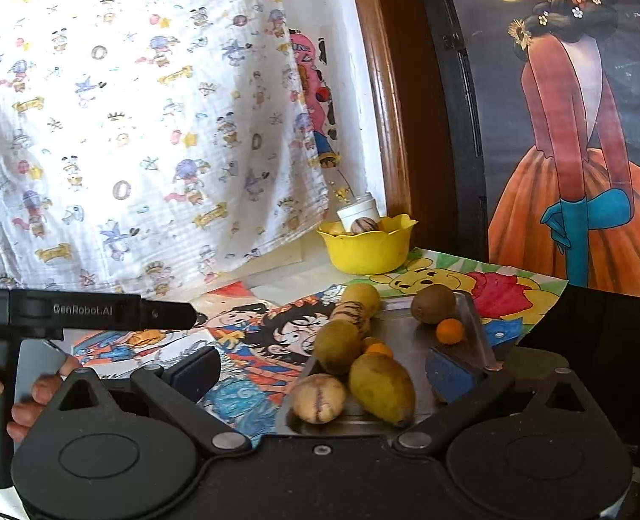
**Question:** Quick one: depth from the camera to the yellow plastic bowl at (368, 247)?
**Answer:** In this image, the depth of the yellow plastic bowl at (368, 247) is roughly 59.7 centimeters.

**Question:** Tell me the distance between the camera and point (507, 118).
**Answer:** Point (507, 118) sits 65.5 centimeters from the camera.

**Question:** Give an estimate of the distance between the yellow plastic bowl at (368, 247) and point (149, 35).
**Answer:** The yellow plastic bowl at (368, 247) and point (149, 35) are 62.4 centimeters apart.

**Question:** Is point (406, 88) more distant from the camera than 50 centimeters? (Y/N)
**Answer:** Y

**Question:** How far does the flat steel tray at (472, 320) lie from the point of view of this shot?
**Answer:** From the lens, the flat steel tray at (472, 320) is about 35.7 centimeters away.

